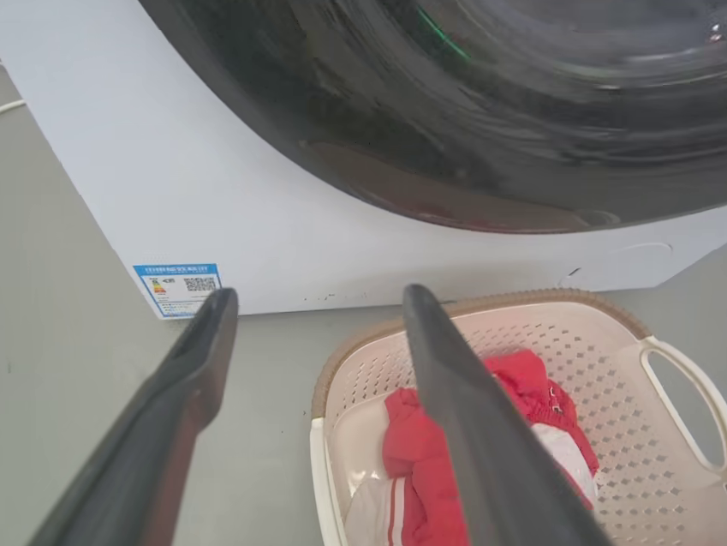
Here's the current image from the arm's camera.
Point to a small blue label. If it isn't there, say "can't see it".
178,285
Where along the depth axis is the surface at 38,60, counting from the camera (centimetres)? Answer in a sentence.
Along the camera's viewing axis, the surface at 38,60 is 18.4 cm out.
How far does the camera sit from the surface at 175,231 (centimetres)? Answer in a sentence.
The estimated depth of the surface at 175,231 from the camera is 31.6 cm.
